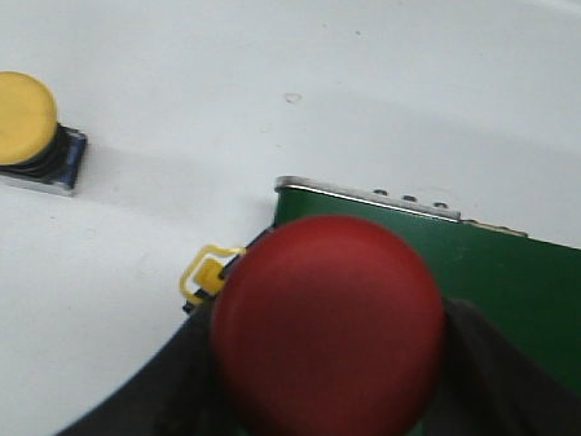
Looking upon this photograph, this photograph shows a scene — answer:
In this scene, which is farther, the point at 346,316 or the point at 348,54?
the point at 348,54

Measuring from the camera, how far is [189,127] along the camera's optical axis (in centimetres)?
34.1

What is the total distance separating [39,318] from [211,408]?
0.793 feet

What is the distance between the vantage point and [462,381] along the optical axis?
0.326 feet

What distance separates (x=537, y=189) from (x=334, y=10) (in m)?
0.16

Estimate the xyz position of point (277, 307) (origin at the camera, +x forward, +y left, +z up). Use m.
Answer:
(0.103, 0.002, -0.014)

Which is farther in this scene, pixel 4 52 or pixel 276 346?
pixel 4 52

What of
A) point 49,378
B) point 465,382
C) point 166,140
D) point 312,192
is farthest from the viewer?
point 166,140

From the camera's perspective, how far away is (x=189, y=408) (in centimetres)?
8.6

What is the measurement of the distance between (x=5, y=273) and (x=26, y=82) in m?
0.10

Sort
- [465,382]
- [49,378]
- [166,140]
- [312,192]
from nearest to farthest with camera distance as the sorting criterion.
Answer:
1. [465,382]
2. [312,192]
3. [49,378]
4. [166,140]

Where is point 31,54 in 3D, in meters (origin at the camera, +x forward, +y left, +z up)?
(0.340, 0.135, 0.085)

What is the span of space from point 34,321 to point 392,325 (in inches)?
9.99

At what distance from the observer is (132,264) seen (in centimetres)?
32.4

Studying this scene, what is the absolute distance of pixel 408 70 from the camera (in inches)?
14.24

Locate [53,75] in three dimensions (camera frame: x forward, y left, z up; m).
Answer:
(0.339, 0.123, 0.074)

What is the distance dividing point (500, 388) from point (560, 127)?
1.041 ft

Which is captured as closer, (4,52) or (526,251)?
(526,251)

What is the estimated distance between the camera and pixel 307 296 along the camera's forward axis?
0.10 meters

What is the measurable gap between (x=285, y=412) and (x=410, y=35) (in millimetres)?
307

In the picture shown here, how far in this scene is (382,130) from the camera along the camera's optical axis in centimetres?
35.2

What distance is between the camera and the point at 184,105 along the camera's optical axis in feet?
1.12

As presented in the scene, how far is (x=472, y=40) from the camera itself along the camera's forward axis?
1.216 feet
